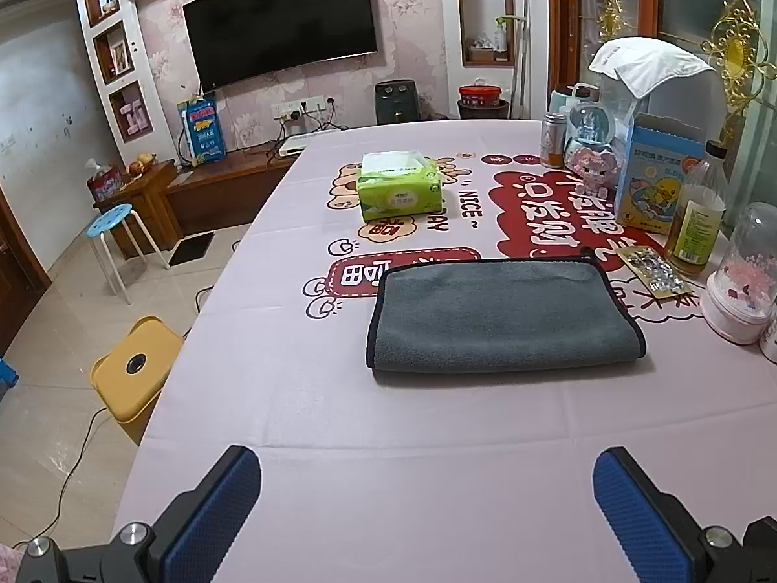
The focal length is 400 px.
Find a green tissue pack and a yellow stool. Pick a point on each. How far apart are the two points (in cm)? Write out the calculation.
Green tissue pack: pixel (398, 184), depth ≈ 60.0 cm
Yellow stool: pixel (128, 379), depth ≈ 84.9 cm
Gap across the image ≈ 82.8 cm
Depth gap = 84.9 - 60.0 = 24.9 cm
Distance = √(gap across the image² + depth gap²) = √(82.8² + 24.9²) = 86.5 cm
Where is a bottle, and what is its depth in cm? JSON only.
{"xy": [703, 189], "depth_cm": 41.3}
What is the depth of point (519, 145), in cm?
85.3
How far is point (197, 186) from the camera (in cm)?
200.6
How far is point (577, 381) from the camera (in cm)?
39.6
